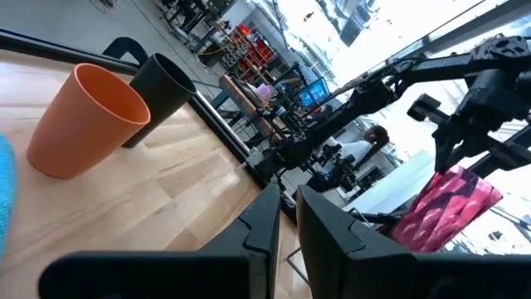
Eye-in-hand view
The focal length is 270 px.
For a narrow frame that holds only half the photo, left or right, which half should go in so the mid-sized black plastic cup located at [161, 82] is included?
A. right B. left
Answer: B. left
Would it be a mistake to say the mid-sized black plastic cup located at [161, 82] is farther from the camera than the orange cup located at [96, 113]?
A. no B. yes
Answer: A. no
